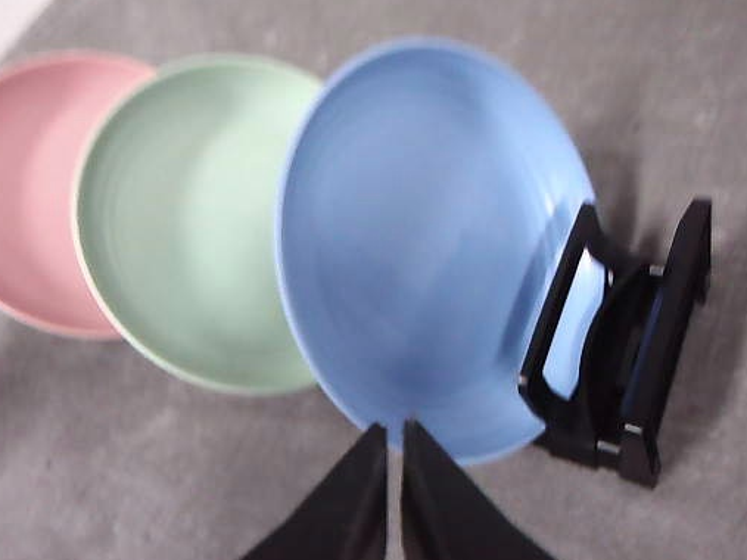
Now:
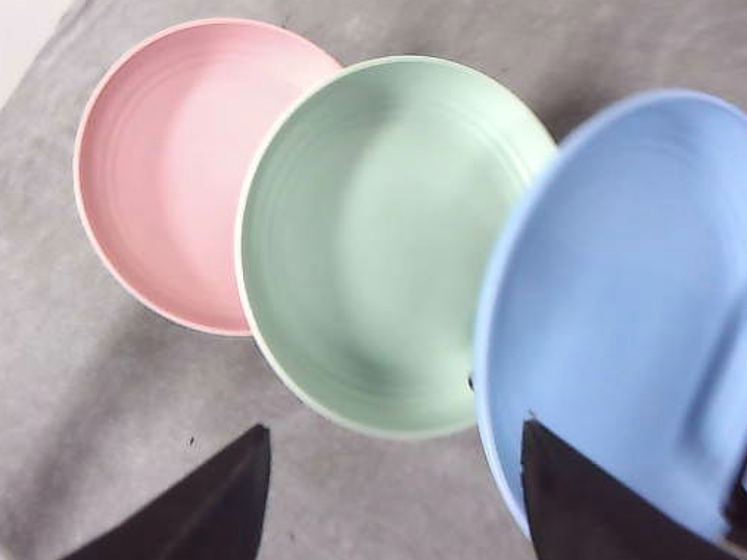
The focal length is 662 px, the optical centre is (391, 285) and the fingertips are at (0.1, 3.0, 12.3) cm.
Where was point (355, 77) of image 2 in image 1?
[177, 81]
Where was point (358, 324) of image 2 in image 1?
[212, 308]
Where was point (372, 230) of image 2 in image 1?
[215, 222]
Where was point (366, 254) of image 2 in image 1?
[213, 242]
